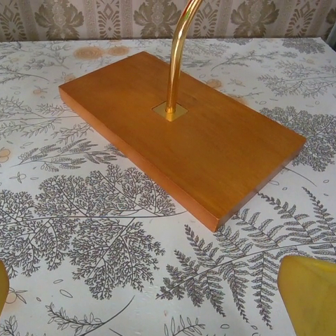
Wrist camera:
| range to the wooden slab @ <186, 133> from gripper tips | 16.4cm |
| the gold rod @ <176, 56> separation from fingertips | 17.6cm |
